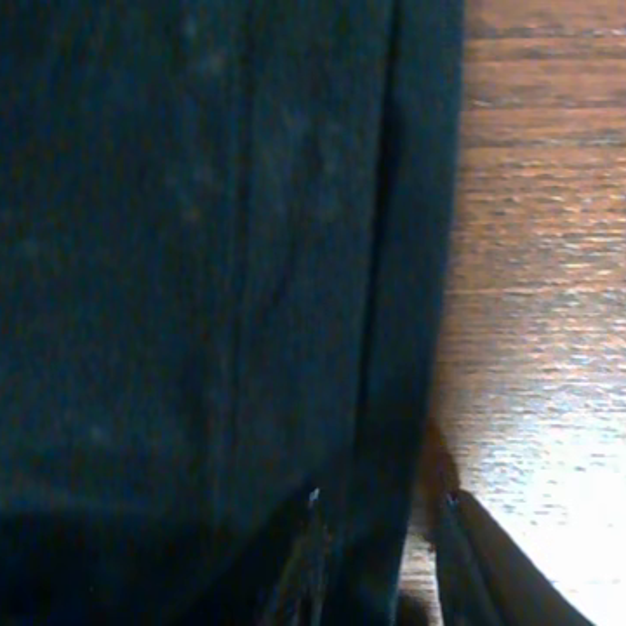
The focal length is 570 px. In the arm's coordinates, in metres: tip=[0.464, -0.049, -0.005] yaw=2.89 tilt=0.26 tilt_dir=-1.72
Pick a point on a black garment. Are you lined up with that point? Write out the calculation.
Black garment: pixel (143, 176)
Going straight down, the gripper lands at: (378, 512)
Error right in the image ≈ -0.037 m
Error up in the image ≈ 0.057 m
Image right, in the arm's axes = (cos(yaw), sin(yaw)) = (cos(2.89), sin(2.89)) = (-0.969, 0.249)
Image up, in the arm's axes = (-sin(yaw), cos(yaw)) = (-0.249, -0.969)
Move = error right × image right + error up × image up = -0.037 × (-0.969, 0.249) + 0.057 × (-0.249, -0.969) = (0.022, -0.064) m
New position = tip + move = (0.464, -0.049) + (0.022, -0.064) = (0.486, -0.113) m
Length of the move = √(0.022² + (-0.064)²) = 0.068 m
Lined up (within 0.02 m)? 0.068 ≥ 0.02, so no
